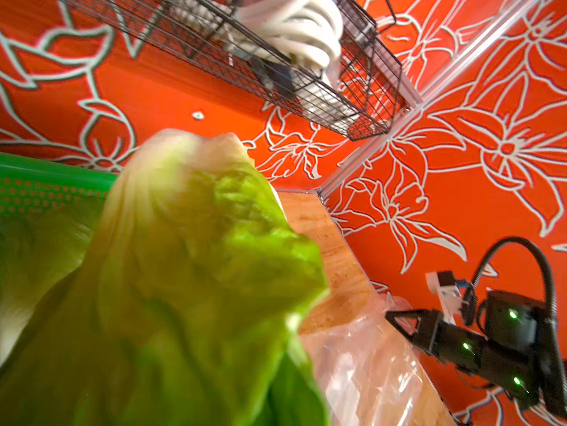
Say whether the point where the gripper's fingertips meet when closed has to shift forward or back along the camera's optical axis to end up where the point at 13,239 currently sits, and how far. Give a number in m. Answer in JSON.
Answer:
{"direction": "forward", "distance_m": 0.109}

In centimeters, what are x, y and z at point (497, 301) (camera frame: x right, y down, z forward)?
(31.5, 12.2, 37.2)

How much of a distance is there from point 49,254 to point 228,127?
0.339 meters

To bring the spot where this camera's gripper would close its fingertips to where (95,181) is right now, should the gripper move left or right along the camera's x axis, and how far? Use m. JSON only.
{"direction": "left", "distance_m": 0.212}

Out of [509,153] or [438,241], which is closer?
[509,153]

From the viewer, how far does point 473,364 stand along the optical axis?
389 millimetres

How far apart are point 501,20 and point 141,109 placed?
2.731 feet

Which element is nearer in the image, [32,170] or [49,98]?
[32,170]

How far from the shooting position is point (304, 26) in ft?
0.569

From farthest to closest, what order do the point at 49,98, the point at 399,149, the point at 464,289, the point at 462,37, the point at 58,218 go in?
1. the point at 399,149
2. the point at 462,37
3. the point at 464,289
4. the point at 49,98
5. the point at 58,218

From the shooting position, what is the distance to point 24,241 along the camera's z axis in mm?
203

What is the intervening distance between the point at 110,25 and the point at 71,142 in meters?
0.173

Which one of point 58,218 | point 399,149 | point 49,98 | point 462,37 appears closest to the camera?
point 58,218

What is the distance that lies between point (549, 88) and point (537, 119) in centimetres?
6.5

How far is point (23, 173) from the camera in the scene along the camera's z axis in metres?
0.222

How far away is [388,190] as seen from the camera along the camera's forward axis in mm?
785

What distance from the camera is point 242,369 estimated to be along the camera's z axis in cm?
7.1

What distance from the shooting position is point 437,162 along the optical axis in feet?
2.290

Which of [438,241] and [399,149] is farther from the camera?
[399,149]

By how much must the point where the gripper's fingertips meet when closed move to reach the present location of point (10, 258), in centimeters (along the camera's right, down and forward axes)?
(-24.0, -0.9, 10.5)

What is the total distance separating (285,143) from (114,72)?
1.228 feet

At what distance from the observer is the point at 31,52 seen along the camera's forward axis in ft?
0.787

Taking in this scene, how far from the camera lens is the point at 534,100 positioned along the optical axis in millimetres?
576

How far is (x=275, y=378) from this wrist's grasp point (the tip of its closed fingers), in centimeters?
2.6

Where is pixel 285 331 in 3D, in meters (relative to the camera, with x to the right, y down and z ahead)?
(0.000, 0.037, 0.081)

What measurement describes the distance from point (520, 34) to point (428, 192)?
0.395 metres

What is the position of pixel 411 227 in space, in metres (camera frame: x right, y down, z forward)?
(0.386, 0.040, 0.747)
